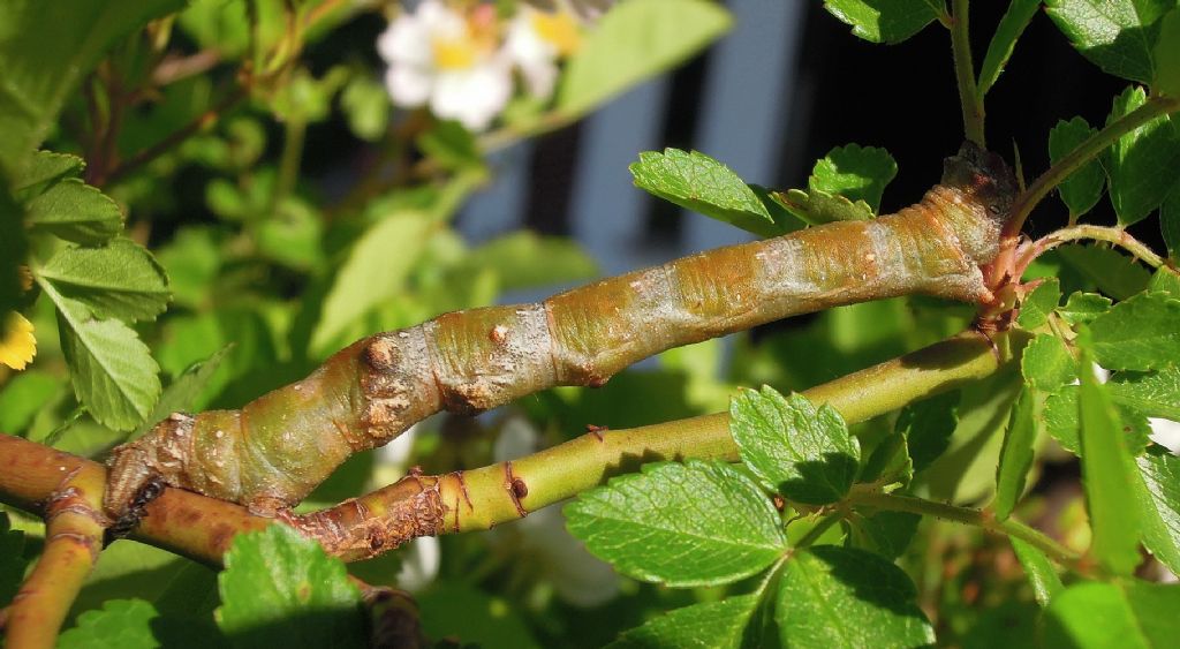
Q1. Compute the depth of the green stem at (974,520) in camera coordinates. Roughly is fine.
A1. The depth is 4 in.

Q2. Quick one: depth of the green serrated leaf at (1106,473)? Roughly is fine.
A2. Close to 3 in.

